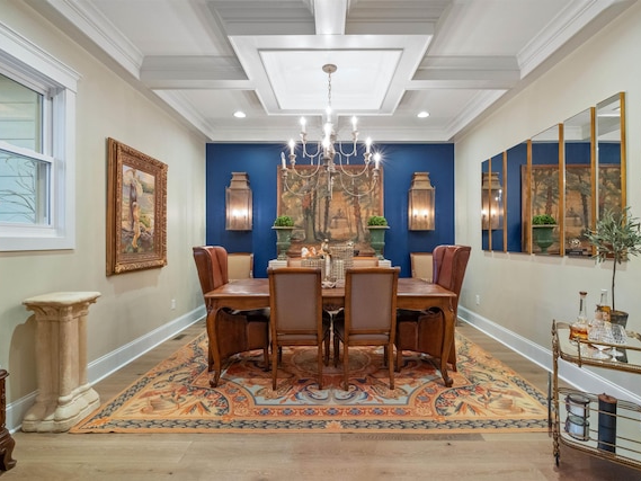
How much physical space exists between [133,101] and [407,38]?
2.74m

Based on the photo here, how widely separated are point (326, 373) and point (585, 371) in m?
2.05

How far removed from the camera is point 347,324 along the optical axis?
2578 mm

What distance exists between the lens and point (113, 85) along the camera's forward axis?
10.3 ft

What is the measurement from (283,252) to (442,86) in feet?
10.2

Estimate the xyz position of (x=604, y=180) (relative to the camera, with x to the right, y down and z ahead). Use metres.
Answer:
(2.08, -0.44, 2.37)

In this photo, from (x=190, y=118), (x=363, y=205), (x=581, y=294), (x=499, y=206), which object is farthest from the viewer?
(x=363, y=205)

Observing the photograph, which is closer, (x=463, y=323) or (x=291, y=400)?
(x=291, y=400)

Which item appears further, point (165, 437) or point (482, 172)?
point (482, 172)

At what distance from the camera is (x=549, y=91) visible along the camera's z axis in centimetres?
300

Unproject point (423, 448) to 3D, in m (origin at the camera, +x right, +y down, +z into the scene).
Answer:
(0.60, 1.21, 1.91)

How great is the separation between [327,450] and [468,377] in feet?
5.01

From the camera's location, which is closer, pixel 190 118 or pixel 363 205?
pixel 190 118

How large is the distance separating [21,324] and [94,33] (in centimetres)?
221

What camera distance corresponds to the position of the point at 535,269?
317cm

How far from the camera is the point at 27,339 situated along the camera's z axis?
229cm

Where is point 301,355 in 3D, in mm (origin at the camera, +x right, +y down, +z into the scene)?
(-191, 1180, 3432)

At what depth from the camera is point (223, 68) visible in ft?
10.9

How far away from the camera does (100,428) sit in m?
2.17

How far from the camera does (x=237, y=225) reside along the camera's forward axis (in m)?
5.27

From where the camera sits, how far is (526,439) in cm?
197

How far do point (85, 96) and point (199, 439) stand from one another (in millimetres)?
2779

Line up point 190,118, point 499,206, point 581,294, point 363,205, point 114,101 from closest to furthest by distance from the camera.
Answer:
point 581,294, point 114,101, point 499,206, point 190,118, point 363,205
